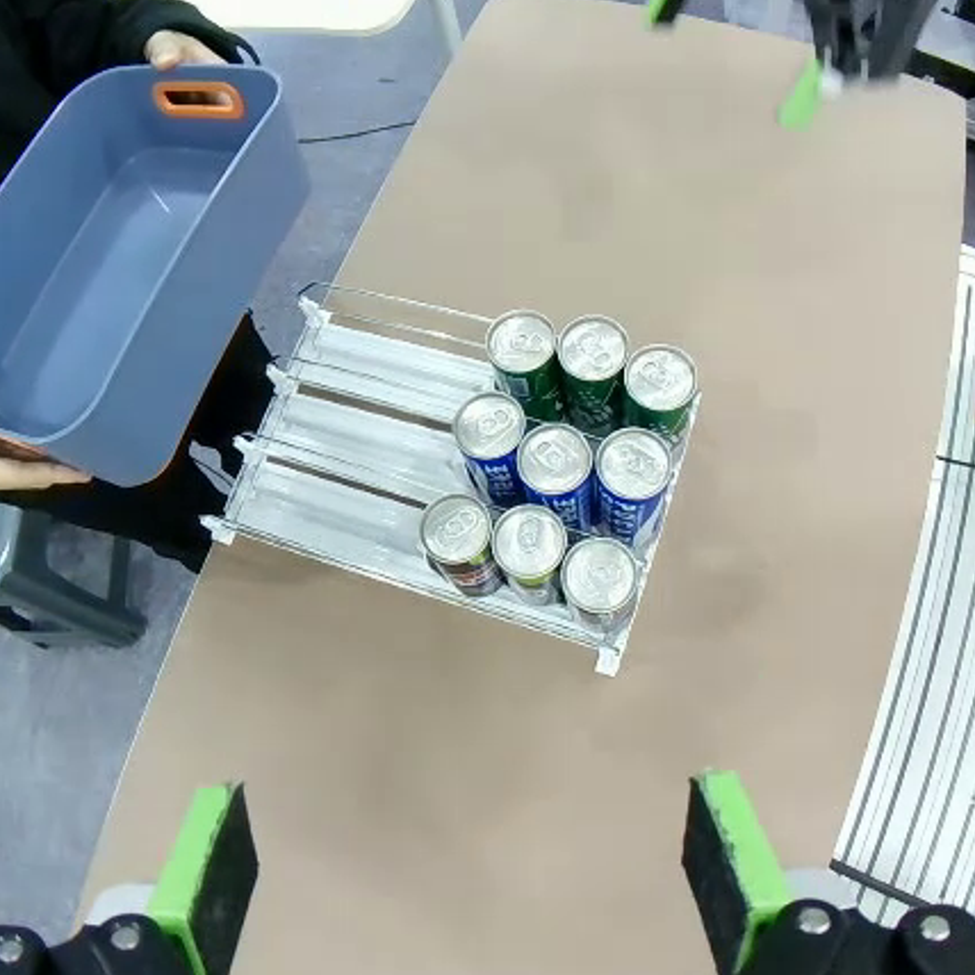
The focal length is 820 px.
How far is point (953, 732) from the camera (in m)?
0.706
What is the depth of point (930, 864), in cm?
67.6
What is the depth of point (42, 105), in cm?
53.7
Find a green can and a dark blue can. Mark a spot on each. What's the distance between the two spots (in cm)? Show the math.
Green can: at (520, 338), depth ≈ 58.0 cm
Dark blue can: at (554, 459), depth ≈ 55.0 cm
Difference across the image ≈ 9.3 cm
Depth difference = 58.0 - 55.0 = 3.0 cm
Total distance = √(difference across the image² + depth difference²) = √(9.3² + 3.0²) = 9.8 cm
